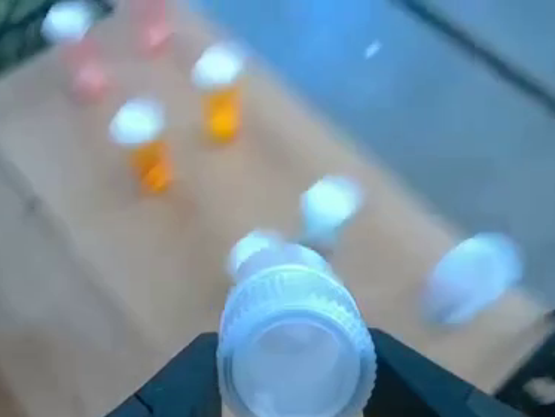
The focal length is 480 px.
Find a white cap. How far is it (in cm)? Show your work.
Pixel: (136, 124)
Edges: (110, 122), (162, 122)
Size in pixels = 162 - 110 = 52 px
Real size: about 3.0 cm
Distance = focal length * real size / size in pixels = 480 * 3.0 / 52 = 27.7 cm
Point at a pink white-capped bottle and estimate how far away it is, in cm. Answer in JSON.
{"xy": [69, 21], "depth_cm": 35.1}
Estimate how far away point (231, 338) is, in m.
0.088
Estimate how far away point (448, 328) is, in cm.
29.2
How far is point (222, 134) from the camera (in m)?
0.340
